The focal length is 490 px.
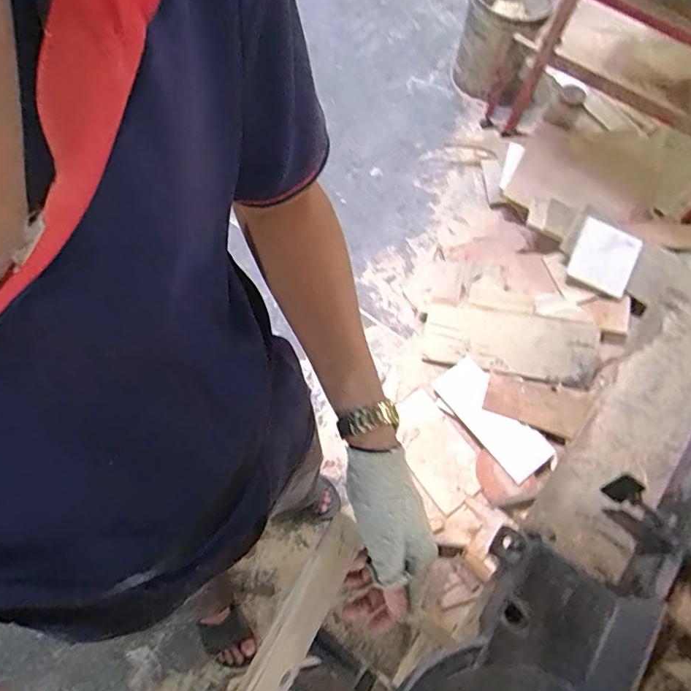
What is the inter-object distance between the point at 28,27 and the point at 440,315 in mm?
1339

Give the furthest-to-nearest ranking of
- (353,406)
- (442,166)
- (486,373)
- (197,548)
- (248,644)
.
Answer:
(442,166) → (486,373) → (248,644) → (353,406) → (197,548)

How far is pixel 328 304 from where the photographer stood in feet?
1.423

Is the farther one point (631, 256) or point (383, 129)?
point (383, 129)

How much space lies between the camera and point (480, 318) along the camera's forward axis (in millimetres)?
1414

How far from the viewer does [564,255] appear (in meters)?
1.463

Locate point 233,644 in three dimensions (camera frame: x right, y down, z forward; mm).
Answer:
(-259, 690, 1117)

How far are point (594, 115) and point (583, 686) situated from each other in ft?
6.163

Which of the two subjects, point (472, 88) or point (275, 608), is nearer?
point (275, 608)

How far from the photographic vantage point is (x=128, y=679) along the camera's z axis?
3.545 ft

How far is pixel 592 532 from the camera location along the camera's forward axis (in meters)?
0.581

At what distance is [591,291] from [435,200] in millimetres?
587

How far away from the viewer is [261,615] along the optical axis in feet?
3.789

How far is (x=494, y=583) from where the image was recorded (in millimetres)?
552

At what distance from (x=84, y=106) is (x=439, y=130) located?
1.841m

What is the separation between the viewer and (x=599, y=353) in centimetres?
138.6

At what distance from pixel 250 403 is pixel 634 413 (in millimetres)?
526

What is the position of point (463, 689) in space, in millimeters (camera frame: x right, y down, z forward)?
(115, 335, 471)

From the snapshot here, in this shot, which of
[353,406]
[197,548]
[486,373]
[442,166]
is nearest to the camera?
[197,548]

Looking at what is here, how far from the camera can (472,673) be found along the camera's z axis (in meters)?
0.479

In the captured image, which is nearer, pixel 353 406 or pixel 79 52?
pixel 79 52

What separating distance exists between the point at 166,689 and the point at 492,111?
6.560 feet

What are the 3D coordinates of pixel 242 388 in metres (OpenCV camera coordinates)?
(-0.080, 0.034, 0.382)
